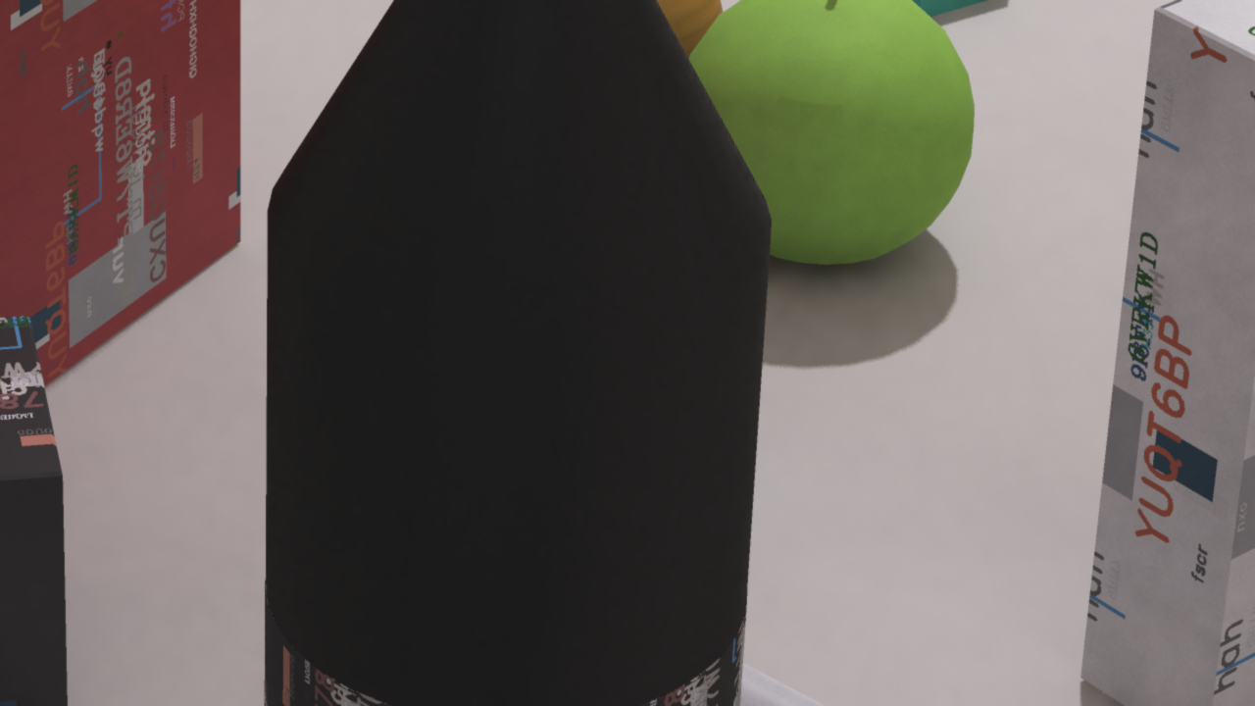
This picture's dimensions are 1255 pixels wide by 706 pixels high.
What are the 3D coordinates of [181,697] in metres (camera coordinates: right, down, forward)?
(-0.103, 0.079, 1.122)

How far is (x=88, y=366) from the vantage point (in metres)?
1.245

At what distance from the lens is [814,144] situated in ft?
4.130

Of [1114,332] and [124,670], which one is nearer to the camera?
[124,670]

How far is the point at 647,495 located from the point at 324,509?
57 millimetres

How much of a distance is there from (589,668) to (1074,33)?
61.1 cm

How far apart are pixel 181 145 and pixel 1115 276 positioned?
0.829ft

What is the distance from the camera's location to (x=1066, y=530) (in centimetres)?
119.8

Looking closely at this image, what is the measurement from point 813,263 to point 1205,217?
9.56 inches

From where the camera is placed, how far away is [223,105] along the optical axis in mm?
1271

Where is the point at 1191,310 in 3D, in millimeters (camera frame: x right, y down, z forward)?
(124, -9, 1073)

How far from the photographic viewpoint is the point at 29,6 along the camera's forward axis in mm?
1176

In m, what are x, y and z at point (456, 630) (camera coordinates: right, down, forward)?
(-0.030, 0.048, 0.843)

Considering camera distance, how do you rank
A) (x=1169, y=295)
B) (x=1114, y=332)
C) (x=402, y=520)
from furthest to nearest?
(x=1114, y=332) → (x=1169, y=295) → (x=402, y=520)

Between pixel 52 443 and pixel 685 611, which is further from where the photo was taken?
pixel 52 443

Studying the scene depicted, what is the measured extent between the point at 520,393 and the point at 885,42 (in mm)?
466

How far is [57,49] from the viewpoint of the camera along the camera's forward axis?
3.911 feet

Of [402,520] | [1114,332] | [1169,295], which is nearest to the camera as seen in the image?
[402,520]

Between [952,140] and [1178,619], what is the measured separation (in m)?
0.207

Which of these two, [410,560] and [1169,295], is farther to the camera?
[1169,295]

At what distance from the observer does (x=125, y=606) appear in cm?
115.3

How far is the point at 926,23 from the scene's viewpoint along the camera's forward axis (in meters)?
1.282

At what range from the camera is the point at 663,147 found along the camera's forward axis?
2.693ft
